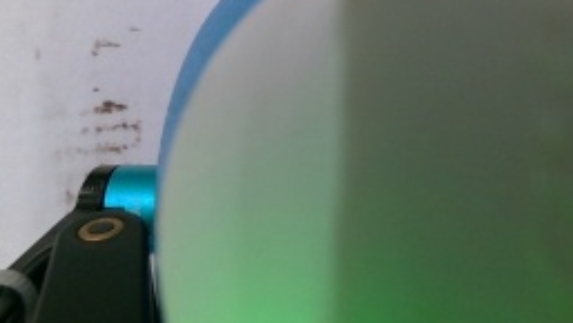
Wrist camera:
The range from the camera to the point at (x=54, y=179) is 10 in.
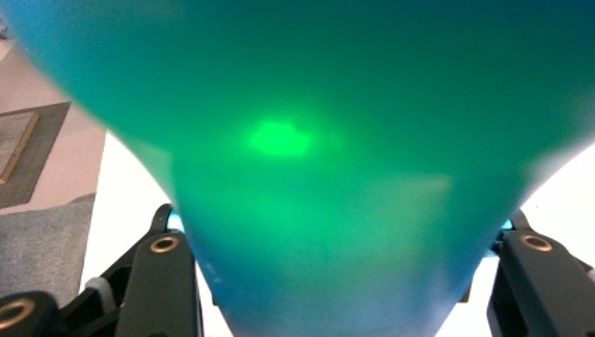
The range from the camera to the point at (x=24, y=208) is 39 in.
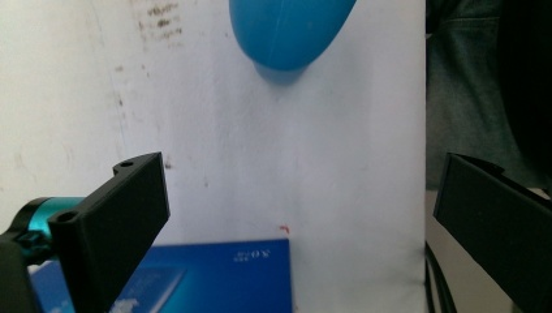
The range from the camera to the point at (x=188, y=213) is 12 in.
